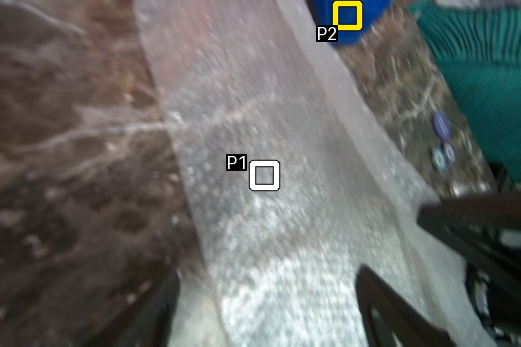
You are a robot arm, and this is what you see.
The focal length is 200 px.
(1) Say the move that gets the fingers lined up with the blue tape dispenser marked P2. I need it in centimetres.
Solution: 9.1 to the right, 12.6 up
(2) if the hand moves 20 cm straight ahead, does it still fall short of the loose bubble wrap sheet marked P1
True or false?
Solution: false
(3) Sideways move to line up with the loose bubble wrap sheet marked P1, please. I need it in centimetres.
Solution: 0.2 to the left
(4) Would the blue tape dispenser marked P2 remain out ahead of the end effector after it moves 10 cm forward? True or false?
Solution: true
